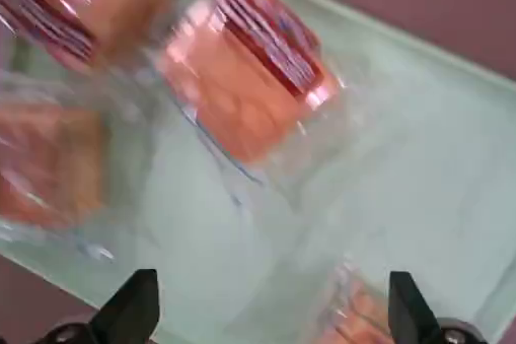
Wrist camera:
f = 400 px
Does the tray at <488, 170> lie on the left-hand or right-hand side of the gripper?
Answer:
right
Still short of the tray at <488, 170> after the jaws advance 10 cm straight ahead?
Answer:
no
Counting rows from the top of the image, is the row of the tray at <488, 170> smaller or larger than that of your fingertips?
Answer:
smaller
